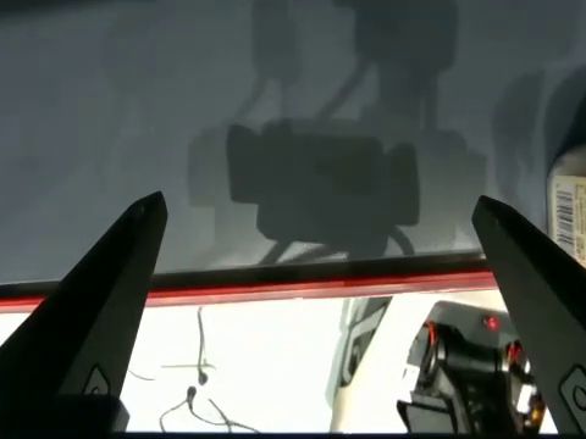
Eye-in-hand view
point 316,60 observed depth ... 7.3 inches
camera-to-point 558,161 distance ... 6.9 inches
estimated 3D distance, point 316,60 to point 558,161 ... 4.6 inches
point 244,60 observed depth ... 7.4 inches
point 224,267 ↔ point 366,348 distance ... 32.5 inches
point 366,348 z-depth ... 37.5 inches
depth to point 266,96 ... 7.5 inches
